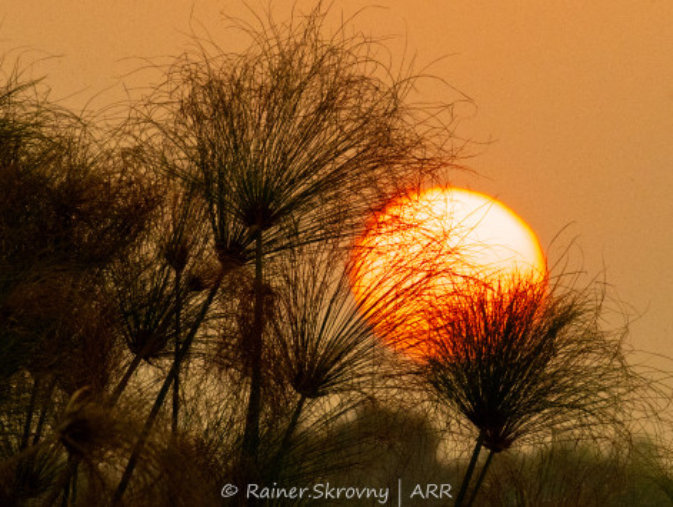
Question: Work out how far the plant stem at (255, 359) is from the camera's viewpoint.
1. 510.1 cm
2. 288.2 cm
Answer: 2.

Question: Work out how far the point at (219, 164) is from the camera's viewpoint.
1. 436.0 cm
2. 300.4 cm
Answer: 2.

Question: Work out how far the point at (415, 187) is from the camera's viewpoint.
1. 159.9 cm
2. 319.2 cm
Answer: 2.

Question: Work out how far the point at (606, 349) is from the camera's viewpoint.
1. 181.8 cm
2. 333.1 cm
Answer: 2.

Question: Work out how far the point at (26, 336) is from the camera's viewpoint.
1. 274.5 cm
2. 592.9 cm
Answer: 1.

